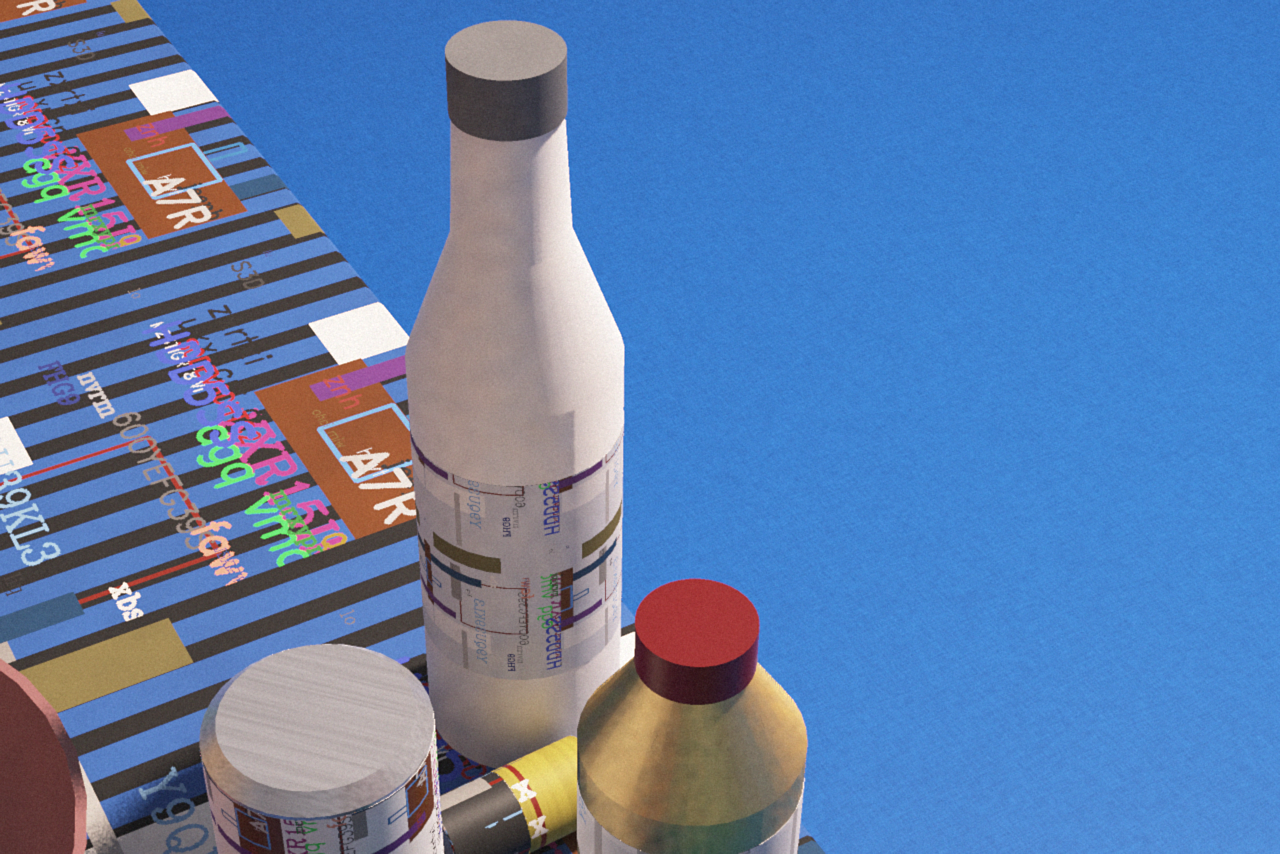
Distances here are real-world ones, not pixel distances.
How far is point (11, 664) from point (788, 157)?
1.73 meters

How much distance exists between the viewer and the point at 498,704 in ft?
2.02

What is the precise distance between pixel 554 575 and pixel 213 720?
0.455ft

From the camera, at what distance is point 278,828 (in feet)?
1.50

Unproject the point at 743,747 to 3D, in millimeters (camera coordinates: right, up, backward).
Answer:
(25, -77, -503)

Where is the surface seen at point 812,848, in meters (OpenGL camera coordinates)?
(0.051, -0.124, -0.614)

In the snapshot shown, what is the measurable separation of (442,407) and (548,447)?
3.0cm

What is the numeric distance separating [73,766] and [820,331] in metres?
1.55

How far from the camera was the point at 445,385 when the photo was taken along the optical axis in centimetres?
55.0

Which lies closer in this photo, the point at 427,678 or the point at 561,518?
the point at 561,518

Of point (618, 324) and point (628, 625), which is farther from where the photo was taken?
point (618, 324)

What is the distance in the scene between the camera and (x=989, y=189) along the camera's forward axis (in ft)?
7.43

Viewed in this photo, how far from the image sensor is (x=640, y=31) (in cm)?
252.7

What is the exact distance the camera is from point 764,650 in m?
1.72

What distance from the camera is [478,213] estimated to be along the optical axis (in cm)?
52.6

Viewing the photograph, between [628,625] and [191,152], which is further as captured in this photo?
[191,152]

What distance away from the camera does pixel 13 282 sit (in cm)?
82.8

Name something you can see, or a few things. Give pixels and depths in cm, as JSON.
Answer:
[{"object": "bottle", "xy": [691, 736], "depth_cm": 49.9}]
